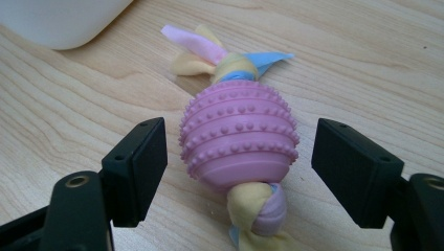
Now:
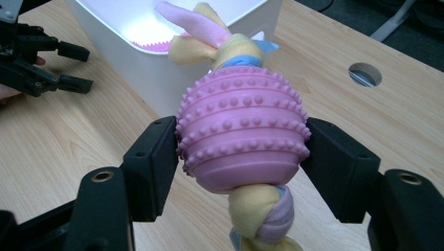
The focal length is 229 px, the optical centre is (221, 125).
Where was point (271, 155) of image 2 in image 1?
moved
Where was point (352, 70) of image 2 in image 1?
out of view
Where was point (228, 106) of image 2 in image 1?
moved
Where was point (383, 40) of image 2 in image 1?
out of view
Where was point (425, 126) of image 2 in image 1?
out of view
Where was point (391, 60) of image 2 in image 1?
out of view
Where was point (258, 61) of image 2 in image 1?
moved
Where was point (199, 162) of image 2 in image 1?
on the gripper
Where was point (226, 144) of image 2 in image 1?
moved
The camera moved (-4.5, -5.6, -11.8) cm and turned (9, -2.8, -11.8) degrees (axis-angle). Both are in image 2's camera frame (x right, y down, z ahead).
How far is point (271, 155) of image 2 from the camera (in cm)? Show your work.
In image 1: it moved, so can't triangulate
Depth by eye: about 7.6 cm
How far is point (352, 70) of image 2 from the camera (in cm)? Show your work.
In image 1: out of view, so can't triangulate
Depth by eye: about 37.3 cm
